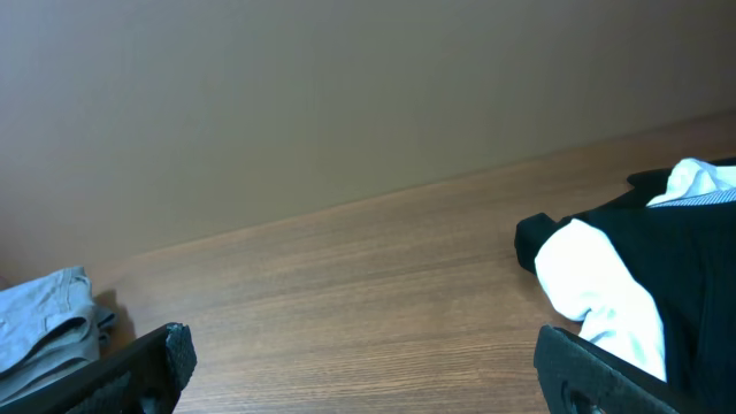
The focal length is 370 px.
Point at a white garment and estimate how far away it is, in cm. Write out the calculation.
Location: (596, 294)
Opposite edges: (582, 327), (639, 284)
Apparent size = √((639 - 582)² + (327 - 284)²) = 71 px
Actual size ≈ 5.3 cm
Distance from the camera = focal length · actual size / apparent size = 370 · 5.3 / 71 = 27.6 cm
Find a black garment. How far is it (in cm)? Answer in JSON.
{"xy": [673, 242], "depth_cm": 32.0}
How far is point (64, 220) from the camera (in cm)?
75.0
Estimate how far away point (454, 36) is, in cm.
50.6
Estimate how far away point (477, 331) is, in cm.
32.4
